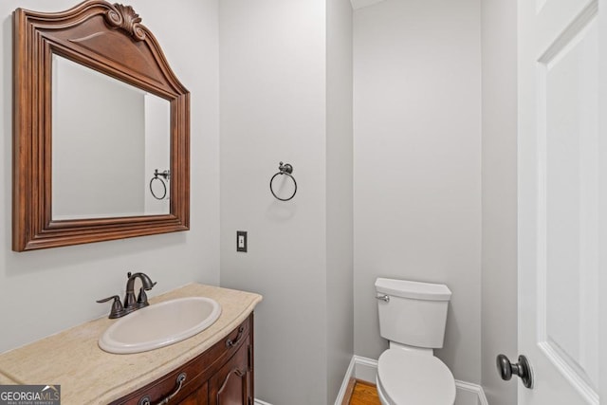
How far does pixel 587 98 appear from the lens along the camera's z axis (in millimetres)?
463

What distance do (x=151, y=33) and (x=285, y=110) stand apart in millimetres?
703

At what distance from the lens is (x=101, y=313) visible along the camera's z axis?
1060 mm

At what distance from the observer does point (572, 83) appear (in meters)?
0.51

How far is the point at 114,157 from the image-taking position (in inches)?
43.9

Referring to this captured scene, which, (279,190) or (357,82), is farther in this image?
(357,82)

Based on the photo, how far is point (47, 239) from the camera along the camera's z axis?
0.88 m

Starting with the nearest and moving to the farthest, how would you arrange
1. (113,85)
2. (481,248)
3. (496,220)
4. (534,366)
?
(534,366) → (113,85) → (496,220) → (481,248)

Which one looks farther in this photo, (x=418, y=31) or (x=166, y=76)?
(x=418, y=31)

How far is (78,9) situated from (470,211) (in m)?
2.17

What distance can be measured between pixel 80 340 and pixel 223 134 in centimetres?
119

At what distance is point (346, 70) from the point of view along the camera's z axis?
1.78m

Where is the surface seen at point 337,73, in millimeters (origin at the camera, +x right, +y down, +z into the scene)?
(200, -766, 1562)

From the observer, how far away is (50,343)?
2.83 feet

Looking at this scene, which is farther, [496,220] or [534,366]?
[496,220]

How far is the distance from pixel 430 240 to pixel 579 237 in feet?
4.41

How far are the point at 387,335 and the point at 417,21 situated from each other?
2.12 meters

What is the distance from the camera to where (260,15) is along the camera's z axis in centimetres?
153

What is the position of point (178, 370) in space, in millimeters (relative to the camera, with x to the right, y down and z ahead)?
(-371, 499, 782)

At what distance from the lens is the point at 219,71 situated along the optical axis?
1644 millimetres

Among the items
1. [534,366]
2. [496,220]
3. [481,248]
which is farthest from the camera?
[481,248]

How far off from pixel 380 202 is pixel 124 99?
5.24ft

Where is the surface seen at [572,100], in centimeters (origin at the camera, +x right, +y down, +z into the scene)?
(52, -20, 51)
